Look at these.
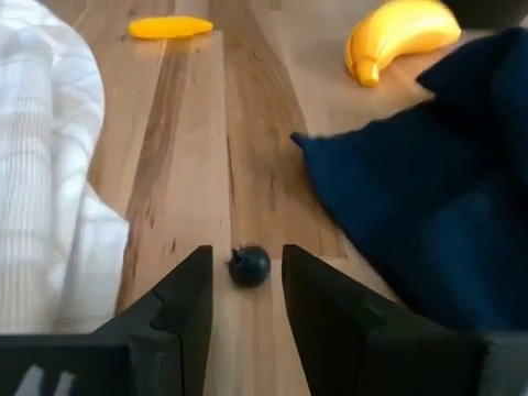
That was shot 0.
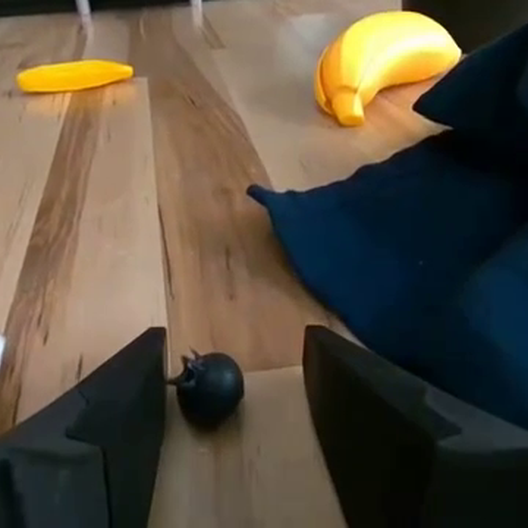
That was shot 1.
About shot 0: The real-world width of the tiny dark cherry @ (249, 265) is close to 14 millimetres.
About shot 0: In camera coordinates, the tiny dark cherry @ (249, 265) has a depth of 120 millimetres.
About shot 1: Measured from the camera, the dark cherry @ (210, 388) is 100 millimetres away.
